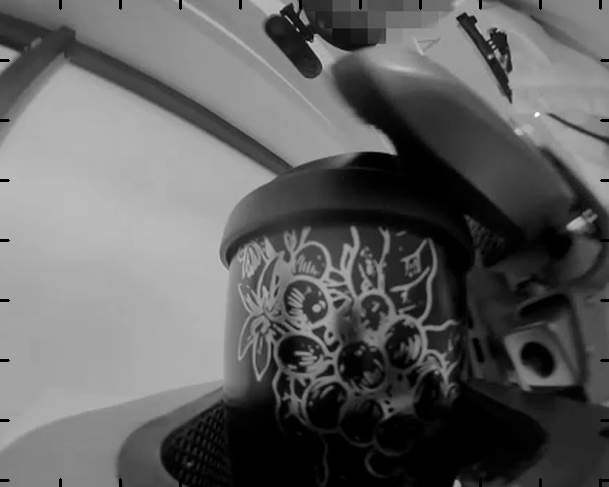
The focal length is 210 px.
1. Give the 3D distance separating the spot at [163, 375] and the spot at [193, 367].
11.9 centimeters
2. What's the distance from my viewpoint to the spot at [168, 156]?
86.7 centimeters
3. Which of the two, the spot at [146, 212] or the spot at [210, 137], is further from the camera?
the spot at [210, 137]
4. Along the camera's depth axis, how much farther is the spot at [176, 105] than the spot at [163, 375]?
29.5 centimeters
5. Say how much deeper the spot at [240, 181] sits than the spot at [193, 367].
40.6 centimeters
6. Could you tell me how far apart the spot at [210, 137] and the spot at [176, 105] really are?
23.6 centimeters
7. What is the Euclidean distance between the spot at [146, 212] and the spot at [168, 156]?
27.3 centimeters
